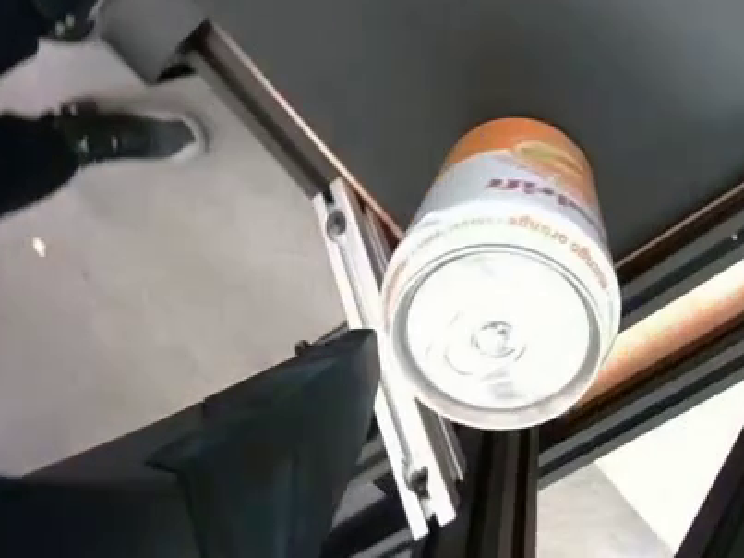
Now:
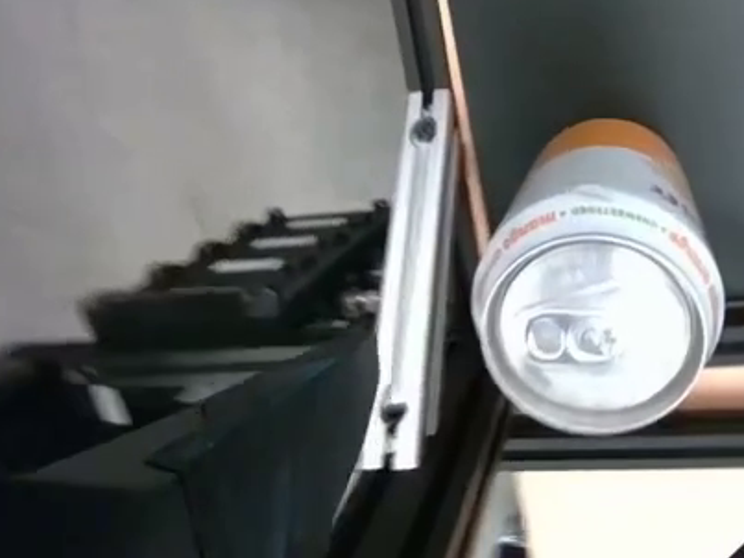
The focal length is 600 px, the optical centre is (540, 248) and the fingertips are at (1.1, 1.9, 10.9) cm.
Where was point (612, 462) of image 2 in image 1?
[641, 427]
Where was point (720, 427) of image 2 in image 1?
[726, 342]
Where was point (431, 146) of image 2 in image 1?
[348, 234]
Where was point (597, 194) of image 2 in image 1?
[434, 220]
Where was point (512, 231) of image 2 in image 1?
[386, 287]
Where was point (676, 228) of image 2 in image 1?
[515, 211]
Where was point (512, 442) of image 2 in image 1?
[543, 456]
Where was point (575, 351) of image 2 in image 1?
[490, 358]
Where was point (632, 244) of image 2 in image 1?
[477, 248]
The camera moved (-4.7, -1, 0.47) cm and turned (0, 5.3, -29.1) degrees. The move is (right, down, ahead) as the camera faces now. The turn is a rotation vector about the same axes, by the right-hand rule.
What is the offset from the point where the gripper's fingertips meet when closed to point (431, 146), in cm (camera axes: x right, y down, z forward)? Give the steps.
In image 1: (348, 234)
Lens distortion: small
Corrected for the turn = (348, 234) rotated by (0, -5.3, 29.1) degrees = (320, 125)
Shift in x = 320 - 431 = -111 px
Pixels from centre = 320 - 540 = -220 px
Depth = (focal length * move right - pixels from centre * move ahead) / shift = (600 * (-4.7) - (-220) * 0.47) / (-111) = (-2820 - (-103.4)) / (-111) = -2716.6 / (-111) = 24.5 cm
Right of the camera = (x - centre x) * depth / focal length = (431 - 540) * 24.5 / 600 = -4.5 cm
Down from the camera = (y - centre y) * depth / focal length = (146 - 248) * 24.5 / 600 = -4.2 cm
From the fingertips = (right, down, depth) - fingertips = (-4.5, -4.2, 24.5) - (1.1, 1.9, 10.9) = (-5.6, -6.1, 13.6) cm
Would closing now pinch that exact spot? no
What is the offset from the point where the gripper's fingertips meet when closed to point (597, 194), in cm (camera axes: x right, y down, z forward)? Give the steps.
In image 1: (434, 220)
Lens distortion: small
Corrected for the turn = (434, 220) rotated by (0, -5.3, 29.1) degrees = (406, 157)
Shift in x = 406 - 597 = -191 px
Pixels from centre = 406 - 540 = -134 px
Depth = (focal length * move right - pixels from centre * move ahead) / shift = (600 * (-4.7) - (-134) * 0.47) / (-191) = (-2820 - (-62.98)) / (-191) = -2757.02 / (-191) = 14.4 cm
Right of the camera = (x - centre x) * depth / focal length = (597 - 540) * 14.4 / 600 = 1.4 cm
Down from the camera = (y - centre y) * depth / focal length = (194 - 248) * 14.4 / 600 = -1.3 cm
From the fingertips = (right, down, depth) - fingertips = (1.4, -1.3, 14.4) - (1.1, 1.9, 10.9) = (0.3, -3.2, 3.5) cm
Would closing now pinch that exact spot? no
